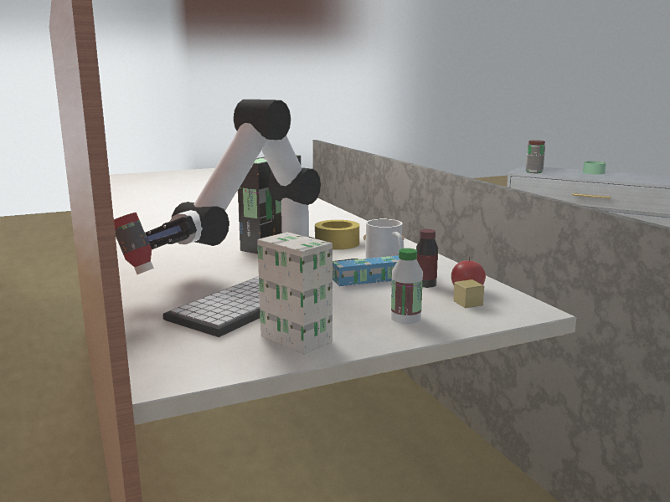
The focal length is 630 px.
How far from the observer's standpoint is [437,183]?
200.9 cm

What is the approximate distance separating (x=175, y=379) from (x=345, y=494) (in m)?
0.972

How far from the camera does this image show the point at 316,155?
114.46 inches

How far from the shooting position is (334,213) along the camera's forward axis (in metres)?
1.873

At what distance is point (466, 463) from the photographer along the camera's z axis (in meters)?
1.813

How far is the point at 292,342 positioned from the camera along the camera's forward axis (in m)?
0.953

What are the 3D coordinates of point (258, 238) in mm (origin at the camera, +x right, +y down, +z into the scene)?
(-176, -30, 1448)

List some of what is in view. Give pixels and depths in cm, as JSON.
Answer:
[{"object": "box", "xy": [296, 291], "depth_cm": 92.3}, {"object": "block", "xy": [468, 294], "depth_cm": 111.6}]

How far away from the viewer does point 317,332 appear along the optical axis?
0.954m

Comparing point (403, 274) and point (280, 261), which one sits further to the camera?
point (403, 274)

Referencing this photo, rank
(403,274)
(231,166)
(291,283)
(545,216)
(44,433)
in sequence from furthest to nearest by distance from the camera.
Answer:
(44,433)
(545,216)
(231,166)
(403,274)
(291,283)

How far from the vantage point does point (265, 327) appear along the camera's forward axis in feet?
3.250

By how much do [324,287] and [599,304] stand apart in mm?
802

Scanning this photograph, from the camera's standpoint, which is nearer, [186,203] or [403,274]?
[403,274]

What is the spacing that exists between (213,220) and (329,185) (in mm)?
1597

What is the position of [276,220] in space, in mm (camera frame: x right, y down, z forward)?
(-137, -72, 1491)

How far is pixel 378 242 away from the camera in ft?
4.482

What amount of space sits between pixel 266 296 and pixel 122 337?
262 mm
